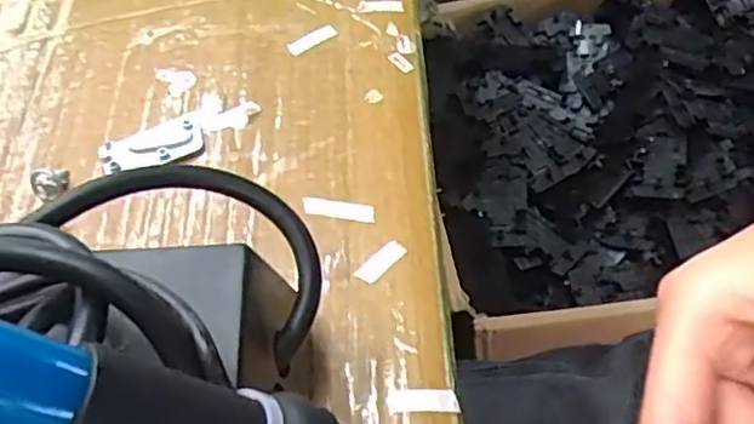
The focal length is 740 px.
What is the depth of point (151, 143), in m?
0.249
